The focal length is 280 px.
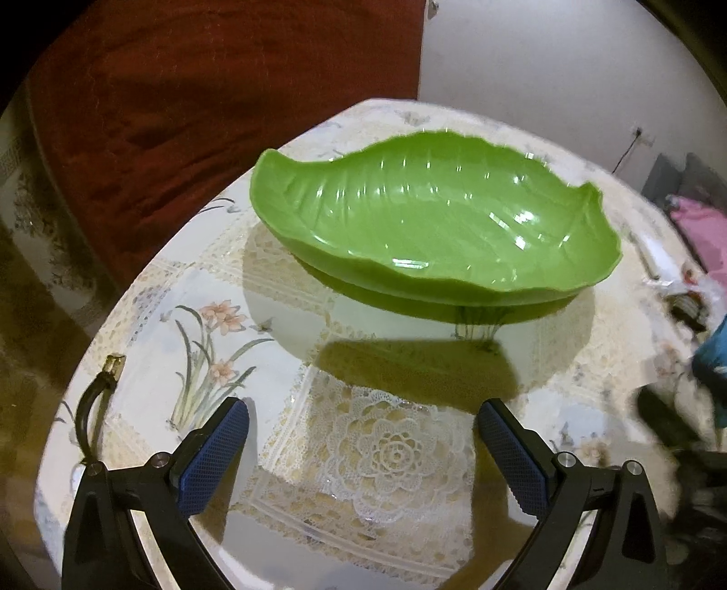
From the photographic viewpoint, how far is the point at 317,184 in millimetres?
176

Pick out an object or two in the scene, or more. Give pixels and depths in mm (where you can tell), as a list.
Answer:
- flowered tablecloth [214, 327]: 132 mm
- white wall [523, 55]
- red curtain [227, 91]
- plug [105, 381]
- green leaf-shaped bowl [432, 227]: 172 mm

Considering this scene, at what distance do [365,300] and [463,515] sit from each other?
0.11m

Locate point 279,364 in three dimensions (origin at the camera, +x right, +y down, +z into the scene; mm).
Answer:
(-39, 20, 123)

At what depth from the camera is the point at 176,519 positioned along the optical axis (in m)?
0.04

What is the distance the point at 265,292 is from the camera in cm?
14.6

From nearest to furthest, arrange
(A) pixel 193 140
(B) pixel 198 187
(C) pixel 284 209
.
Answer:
(C) pixel 284 209, (A) pixel 193 140, (B) pixel 198 187

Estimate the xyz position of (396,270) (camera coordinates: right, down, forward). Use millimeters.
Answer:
(11, -17, 94)

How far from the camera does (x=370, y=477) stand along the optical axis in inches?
3.81

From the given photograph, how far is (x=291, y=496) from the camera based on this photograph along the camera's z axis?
91 mm

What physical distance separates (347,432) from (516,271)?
13.4cm

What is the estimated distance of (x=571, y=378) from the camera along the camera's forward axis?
0.12 m

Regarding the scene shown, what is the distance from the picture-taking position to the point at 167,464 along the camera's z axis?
60 mm

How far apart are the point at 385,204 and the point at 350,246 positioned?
0.163 ft

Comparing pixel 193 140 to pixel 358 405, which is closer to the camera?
pixel 358 405

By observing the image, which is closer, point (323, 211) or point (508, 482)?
point (508, 482)

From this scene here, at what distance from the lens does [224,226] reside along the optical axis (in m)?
0.18

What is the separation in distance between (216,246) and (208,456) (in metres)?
0.14
